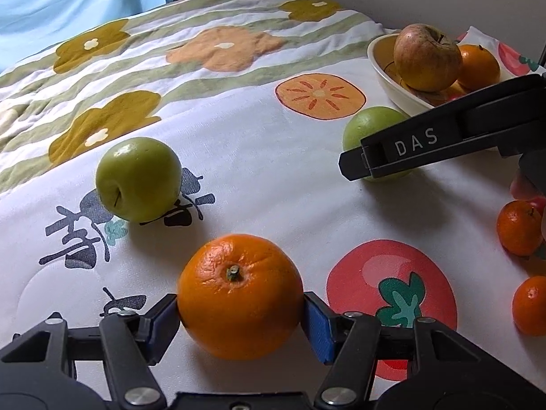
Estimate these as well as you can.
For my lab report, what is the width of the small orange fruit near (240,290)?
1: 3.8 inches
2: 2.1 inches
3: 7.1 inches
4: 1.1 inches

2

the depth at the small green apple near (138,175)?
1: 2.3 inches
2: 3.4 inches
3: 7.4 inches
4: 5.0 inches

3

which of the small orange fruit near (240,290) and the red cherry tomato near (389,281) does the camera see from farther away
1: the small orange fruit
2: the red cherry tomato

2

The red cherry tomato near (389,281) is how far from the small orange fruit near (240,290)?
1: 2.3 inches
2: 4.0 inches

2

